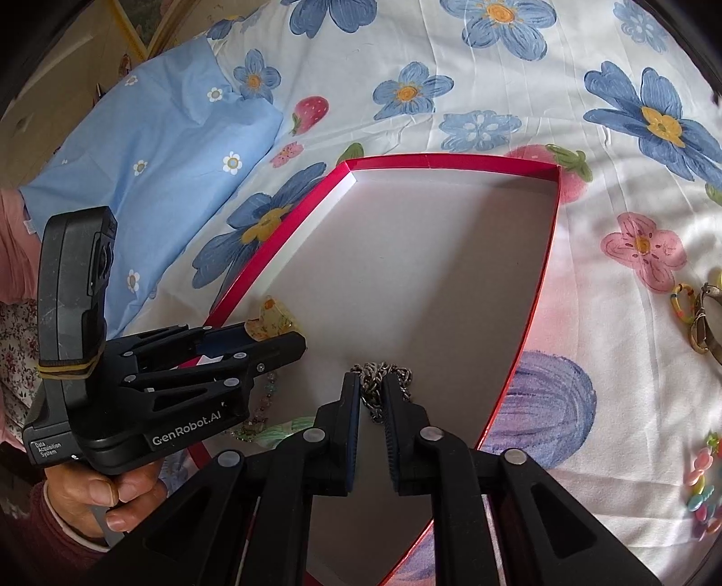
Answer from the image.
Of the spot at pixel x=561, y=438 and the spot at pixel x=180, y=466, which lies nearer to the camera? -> spot at pixel x=561, y=438
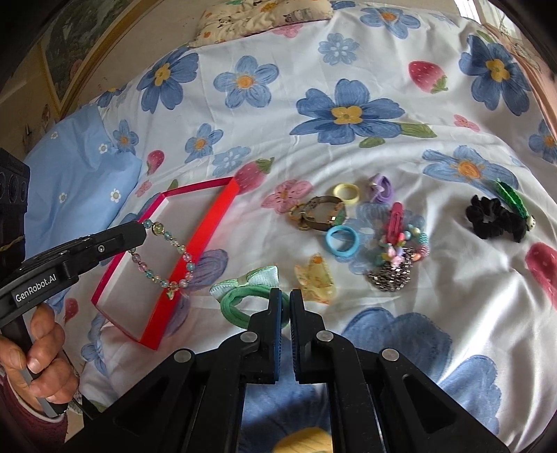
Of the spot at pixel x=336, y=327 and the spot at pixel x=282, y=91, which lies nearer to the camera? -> spot at pixel x=336, y=327
